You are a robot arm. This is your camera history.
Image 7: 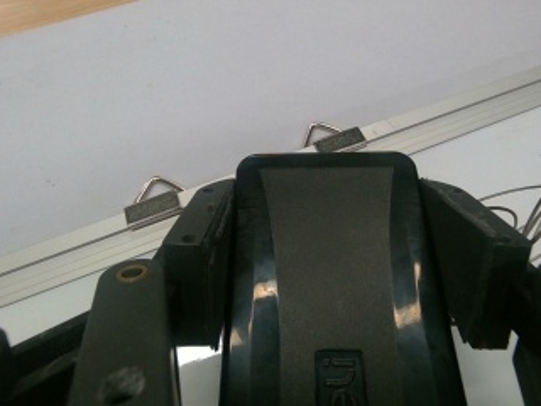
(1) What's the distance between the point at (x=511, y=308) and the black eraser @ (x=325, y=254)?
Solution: Around 0.036m.
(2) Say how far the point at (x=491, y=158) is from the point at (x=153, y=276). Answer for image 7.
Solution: Around 0.130m.
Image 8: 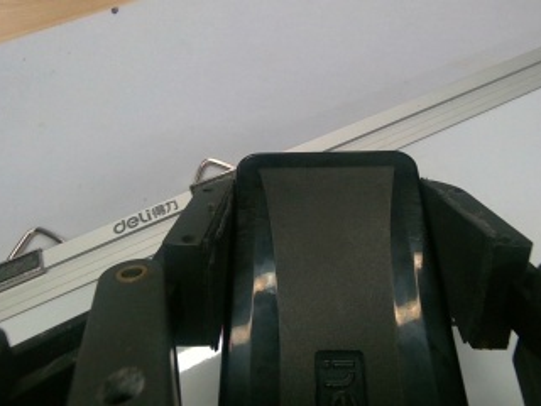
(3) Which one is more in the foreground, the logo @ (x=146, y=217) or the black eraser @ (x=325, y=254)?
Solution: The black eraser.
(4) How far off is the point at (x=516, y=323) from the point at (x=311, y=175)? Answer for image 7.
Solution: Around 0.051m.
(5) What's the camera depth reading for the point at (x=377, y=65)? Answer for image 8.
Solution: Around 0.170m.
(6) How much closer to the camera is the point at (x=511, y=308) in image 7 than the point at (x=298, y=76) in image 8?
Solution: 0.105m.
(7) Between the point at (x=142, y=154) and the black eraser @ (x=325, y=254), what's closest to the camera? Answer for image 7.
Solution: The black eraser @ (x=325, y=254).
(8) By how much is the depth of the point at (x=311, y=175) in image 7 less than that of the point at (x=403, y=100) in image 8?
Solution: 0.071m.
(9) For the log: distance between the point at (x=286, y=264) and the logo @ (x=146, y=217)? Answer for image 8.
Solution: Around 0.065m.
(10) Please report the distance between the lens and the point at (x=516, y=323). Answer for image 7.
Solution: Around 0.065m.
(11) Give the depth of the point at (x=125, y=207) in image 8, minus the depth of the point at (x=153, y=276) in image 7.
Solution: 0.077m.
